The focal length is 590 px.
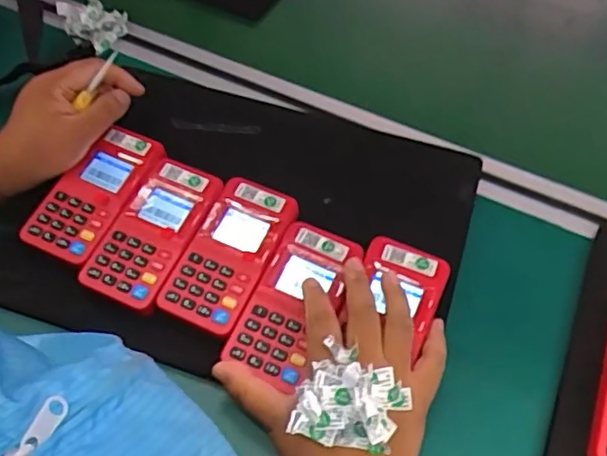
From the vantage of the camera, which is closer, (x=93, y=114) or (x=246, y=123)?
(x=93, y=114)

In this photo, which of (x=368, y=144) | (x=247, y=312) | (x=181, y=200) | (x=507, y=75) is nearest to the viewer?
(x=247, y=312)

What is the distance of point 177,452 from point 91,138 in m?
0.279

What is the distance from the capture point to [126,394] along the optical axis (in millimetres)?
286

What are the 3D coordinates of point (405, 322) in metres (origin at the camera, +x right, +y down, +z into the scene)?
(0.066, 0.061, 0.381)

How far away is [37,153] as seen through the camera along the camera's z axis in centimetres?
46.0

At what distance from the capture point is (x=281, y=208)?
454mm

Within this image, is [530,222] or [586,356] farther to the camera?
[530,222]

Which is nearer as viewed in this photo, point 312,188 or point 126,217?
point 126,217

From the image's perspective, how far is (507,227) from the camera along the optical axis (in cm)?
47.9

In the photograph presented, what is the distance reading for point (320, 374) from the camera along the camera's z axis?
340 millimetres

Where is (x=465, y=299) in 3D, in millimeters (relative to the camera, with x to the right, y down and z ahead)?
(123, 54, 446)

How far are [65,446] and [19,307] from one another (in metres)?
0.220

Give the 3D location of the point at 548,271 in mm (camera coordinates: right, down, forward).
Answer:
(190, 34, 456)

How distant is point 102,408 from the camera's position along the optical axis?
0.891 feet

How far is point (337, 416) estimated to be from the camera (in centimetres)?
33.4

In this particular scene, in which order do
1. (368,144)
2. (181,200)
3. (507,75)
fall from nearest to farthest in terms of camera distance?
(181,200) → (368,144) → (507,75)

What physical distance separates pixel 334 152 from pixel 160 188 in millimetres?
154

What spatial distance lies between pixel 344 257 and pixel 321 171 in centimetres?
13.5

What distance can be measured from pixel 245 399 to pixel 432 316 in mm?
142

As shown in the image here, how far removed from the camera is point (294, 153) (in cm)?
53.0

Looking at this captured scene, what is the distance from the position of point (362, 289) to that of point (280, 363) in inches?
2.89

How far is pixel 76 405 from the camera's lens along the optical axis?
0.865 feet
